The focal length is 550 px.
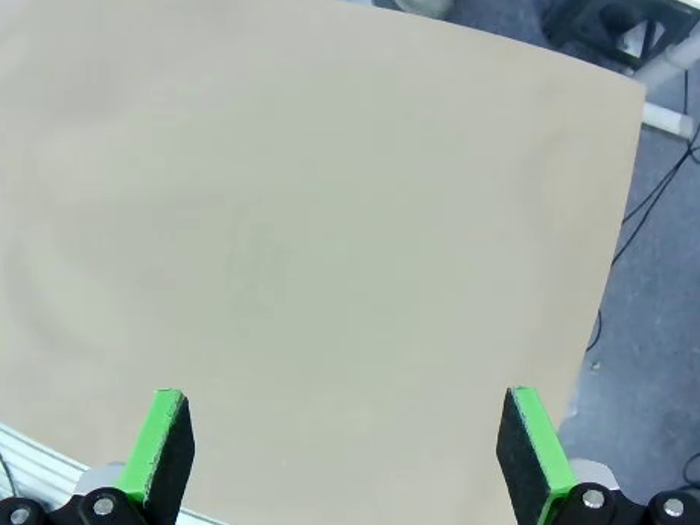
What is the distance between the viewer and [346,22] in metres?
0.544

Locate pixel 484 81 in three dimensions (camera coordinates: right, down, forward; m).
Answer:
(0.138, -0.184, 0.532)

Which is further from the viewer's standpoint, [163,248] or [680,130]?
[680,130]

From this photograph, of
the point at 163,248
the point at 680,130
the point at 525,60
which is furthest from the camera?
the point at 680,130

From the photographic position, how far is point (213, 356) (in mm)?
581

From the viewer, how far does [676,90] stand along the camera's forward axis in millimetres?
1324

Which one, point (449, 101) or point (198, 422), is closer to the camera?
point (449, 101)

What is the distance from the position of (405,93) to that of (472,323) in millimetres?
242

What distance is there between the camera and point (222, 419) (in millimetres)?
585

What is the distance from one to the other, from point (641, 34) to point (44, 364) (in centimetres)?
161.5

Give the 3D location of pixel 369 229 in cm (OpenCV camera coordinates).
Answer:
(1.9, -3.4, 55.4)

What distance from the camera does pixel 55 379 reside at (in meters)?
0.609

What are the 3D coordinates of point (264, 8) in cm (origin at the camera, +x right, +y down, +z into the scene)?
(-9.1, -27.6, 55.2)

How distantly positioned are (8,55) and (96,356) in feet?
1.351

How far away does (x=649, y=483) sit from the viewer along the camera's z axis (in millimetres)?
1406

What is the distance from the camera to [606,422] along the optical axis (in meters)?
1.412

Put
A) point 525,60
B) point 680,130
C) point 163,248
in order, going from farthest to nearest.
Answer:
point 680,130 > point 163,248 > point 525,60

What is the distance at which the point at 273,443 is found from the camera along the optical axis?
0.580 meters

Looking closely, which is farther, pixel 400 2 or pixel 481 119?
pixel 400 2

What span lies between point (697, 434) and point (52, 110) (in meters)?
1.765

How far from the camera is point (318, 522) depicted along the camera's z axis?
580mm

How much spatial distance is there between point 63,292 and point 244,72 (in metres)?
0.335

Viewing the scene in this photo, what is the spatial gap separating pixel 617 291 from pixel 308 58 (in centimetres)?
117.3
